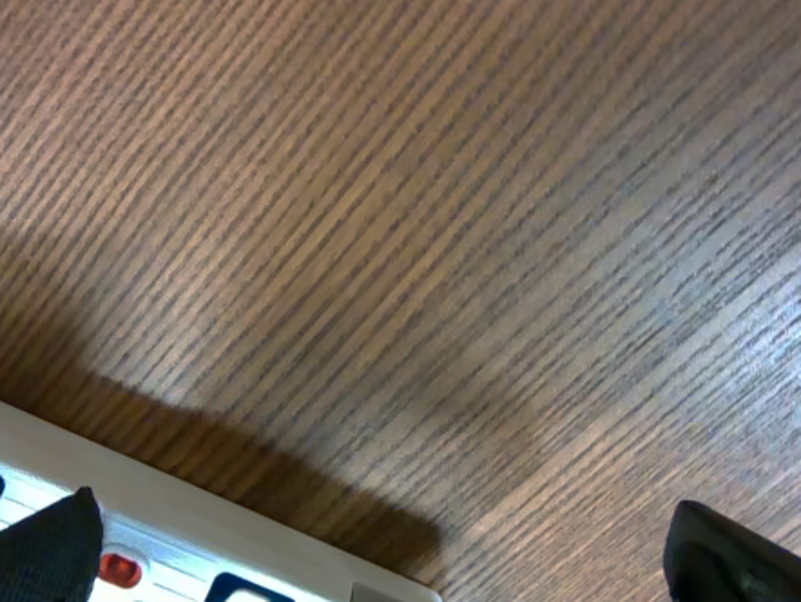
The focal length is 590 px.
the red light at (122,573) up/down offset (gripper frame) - Down by 1.0 centimeters
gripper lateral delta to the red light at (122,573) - Left by 4.4 centimeters
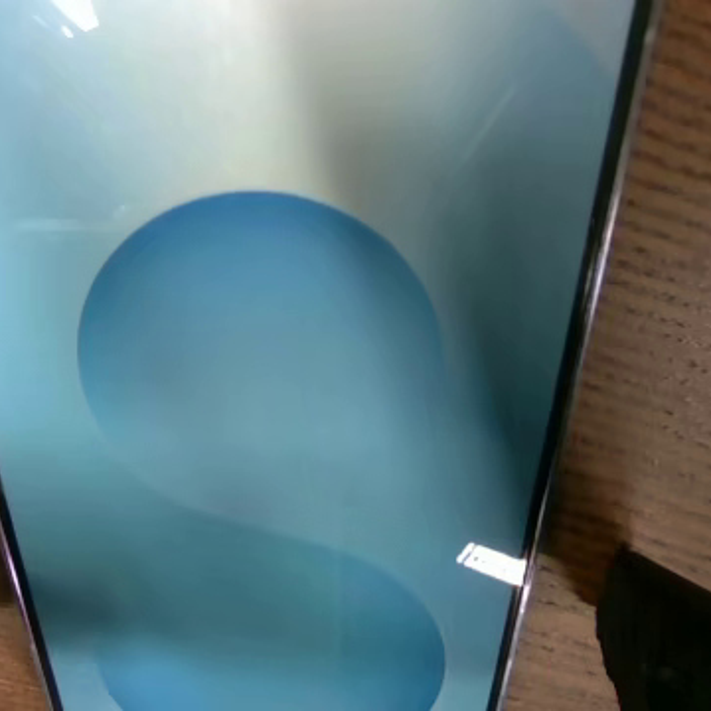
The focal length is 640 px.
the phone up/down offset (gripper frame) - Up by 5.8 centimeters
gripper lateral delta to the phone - Left by 0.3 centimeters
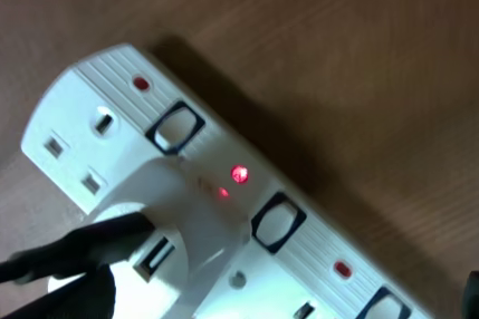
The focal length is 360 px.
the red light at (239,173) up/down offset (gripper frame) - Up by 0.6 centimeters
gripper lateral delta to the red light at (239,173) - Left by 2.0 centimeters
